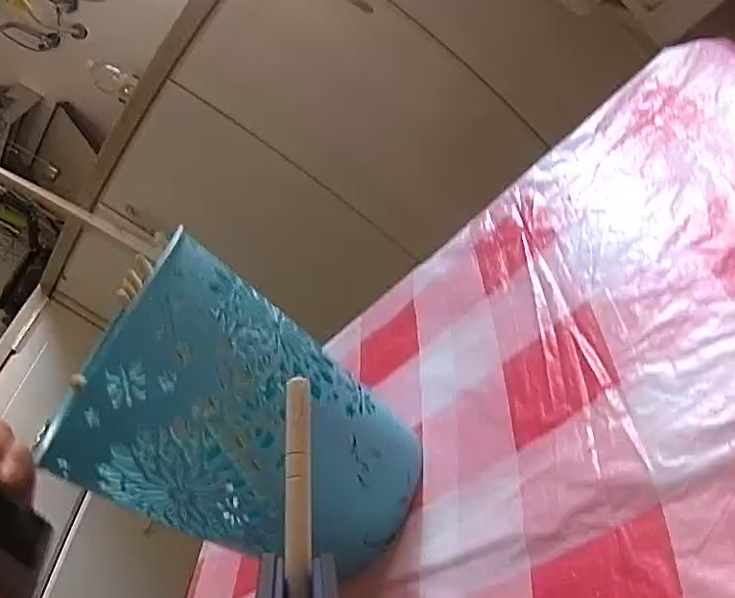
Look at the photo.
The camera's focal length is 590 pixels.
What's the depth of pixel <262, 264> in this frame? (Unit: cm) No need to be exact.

Roughly 132 centimetres

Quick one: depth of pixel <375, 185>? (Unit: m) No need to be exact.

Roughly 1.14 metres

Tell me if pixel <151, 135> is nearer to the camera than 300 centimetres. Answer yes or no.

Yes

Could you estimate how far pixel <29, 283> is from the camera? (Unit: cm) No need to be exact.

Roughly 163 centimetres

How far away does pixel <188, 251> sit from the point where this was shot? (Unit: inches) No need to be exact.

Roughly 10 inches

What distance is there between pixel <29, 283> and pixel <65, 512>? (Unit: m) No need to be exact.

Roughly 0.79 metres

